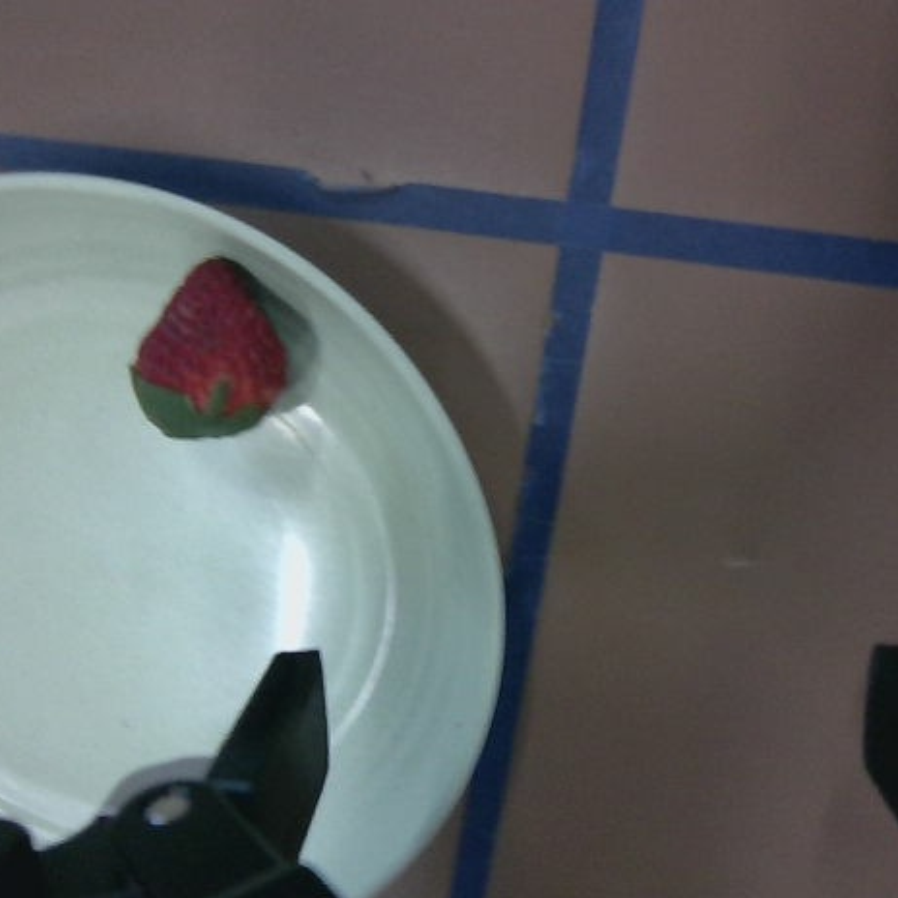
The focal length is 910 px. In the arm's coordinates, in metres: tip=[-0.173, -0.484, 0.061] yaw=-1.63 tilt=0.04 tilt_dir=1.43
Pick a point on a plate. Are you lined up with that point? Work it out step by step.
Plate: pixel (107, 575)
Where the gripper would land: (592, 574)
Gap right in the image: about -0.117 m
Gap up in the image: about 0.000 m
Image right, in the arm's axes = (cos(yaw), sin(yaw)) = (cos(-1.63), sin(-1.63)) = (-0.059, -0.998)
Image up, in the arm's axes = (-sin(yaw), cos(yaw)) = (0.998, -0.059)
Move = gap right * image right + gap up * image up = -0.117 * (-0.059, -0.998) + 0.000 * (0.998, -0.059) = (0.007, 0.117) m
New position = tip + move = (-0.173, -0.484) + (0.007, 0.117) = (-0.166, -0.367) m
Length of the move = sqrt(0.007^2 + 0.117^2) = 0.117 m
Lined up (within 0.02 m)? 0.117 >= 0.02, so no
